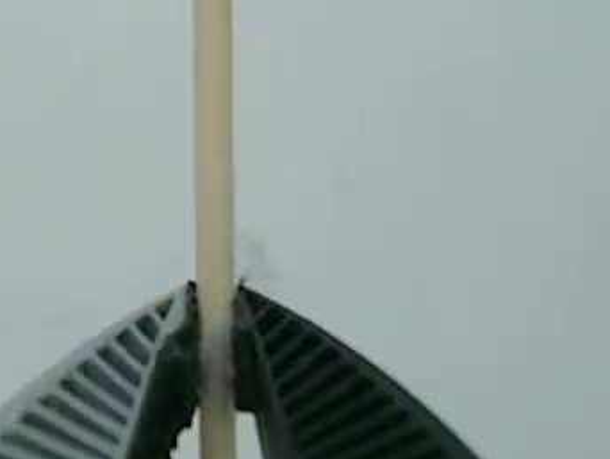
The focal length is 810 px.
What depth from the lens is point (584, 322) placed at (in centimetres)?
48.7

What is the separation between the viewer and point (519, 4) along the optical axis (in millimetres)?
454

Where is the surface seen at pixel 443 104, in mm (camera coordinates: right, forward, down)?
(78, 458, -70)

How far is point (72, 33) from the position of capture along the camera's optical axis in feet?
1.402

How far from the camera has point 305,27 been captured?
1.451 ft

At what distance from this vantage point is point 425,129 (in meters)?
0.459

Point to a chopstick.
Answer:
(214,4)

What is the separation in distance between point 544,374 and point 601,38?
19.4 cm

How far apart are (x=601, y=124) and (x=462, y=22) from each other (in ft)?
0.324

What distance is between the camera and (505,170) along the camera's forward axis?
46.7 cm

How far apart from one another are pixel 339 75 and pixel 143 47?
0.110 metres

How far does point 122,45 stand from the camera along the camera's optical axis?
0.431 m

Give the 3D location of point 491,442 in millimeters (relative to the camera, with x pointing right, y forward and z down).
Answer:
(107, 491, 121)

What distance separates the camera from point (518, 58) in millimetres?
459

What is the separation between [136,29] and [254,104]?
77 mm
